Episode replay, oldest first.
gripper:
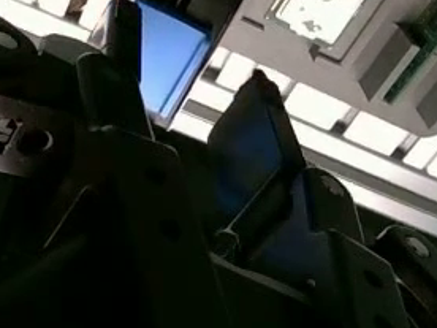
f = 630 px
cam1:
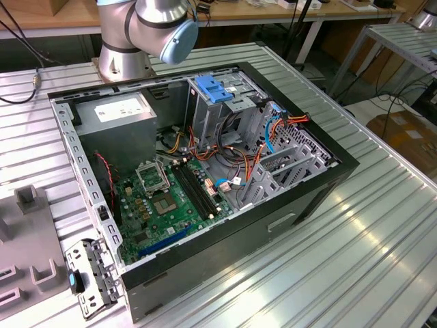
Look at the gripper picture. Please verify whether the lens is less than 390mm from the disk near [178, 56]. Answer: Yes
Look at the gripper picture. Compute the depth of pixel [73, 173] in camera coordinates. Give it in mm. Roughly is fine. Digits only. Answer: 99
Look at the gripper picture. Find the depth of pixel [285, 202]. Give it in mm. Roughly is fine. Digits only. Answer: 128
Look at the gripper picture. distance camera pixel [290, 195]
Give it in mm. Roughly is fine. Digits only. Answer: 128
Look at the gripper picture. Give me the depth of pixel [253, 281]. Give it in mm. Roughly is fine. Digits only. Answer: 95
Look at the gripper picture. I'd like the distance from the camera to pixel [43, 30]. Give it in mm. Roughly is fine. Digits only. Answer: 316
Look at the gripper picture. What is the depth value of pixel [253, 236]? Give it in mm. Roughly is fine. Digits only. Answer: 128
